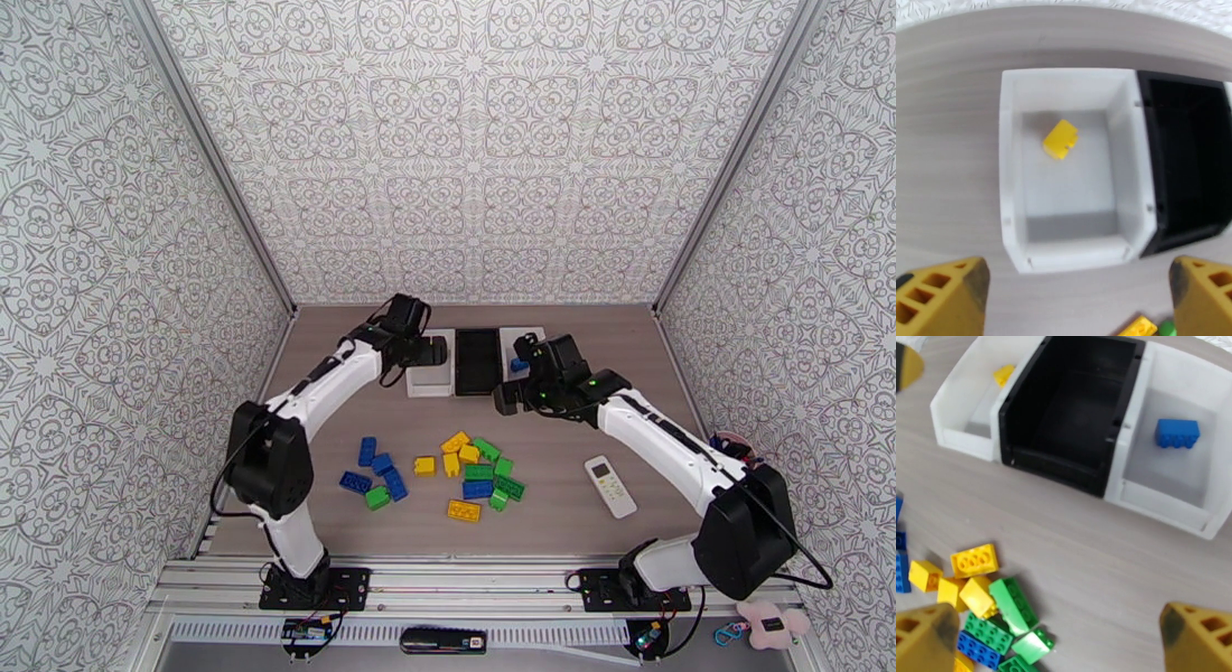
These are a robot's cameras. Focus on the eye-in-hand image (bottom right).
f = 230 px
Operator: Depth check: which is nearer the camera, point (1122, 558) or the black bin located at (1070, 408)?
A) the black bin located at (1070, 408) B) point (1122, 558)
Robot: B
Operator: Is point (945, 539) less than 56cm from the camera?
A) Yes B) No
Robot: A
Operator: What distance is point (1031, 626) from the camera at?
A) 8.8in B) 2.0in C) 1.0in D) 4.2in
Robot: A
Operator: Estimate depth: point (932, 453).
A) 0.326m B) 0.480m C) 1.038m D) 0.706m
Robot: A
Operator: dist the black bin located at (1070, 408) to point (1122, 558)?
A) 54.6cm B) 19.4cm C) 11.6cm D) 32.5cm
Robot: B
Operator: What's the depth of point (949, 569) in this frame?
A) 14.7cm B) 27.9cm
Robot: B
